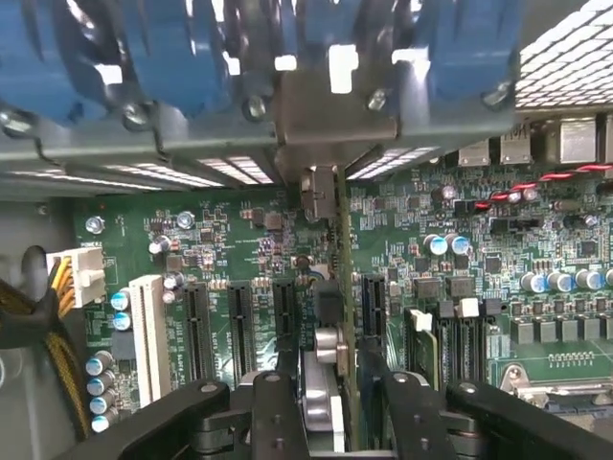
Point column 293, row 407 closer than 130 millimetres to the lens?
yes
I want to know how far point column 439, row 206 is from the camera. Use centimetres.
around 17.3 centimetres
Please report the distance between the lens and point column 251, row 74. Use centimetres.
around 6.2 centimetres
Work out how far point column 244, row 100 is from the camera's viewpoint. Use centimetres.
around 6.3 centimetres
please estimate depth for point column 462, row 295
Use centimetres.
around 17.0 centimetres
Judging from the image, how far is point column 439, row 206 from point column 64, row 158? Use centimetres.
around 14.9 centimetres
